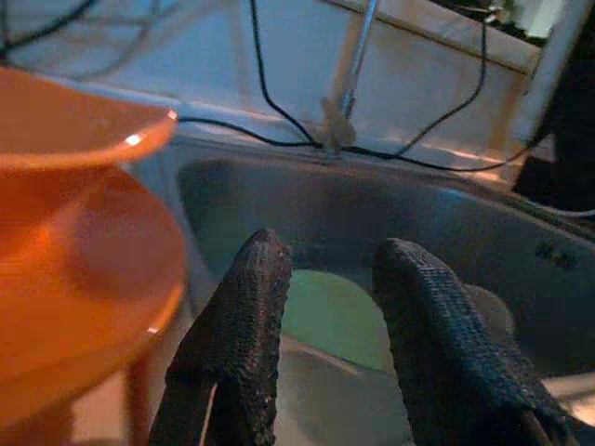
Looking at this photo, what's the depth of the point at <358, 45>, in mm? 496
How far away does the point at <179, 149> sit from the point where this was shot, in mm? 416
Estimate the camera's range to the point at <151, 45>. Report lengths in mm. 447
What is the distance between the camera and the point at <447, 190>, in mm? 584
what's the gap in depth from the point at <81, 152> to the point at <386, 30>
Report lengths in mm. 442
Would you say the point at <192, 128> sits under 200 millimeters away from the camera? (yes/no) no
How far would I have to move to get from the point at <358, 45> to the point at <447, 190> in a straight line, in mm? 255
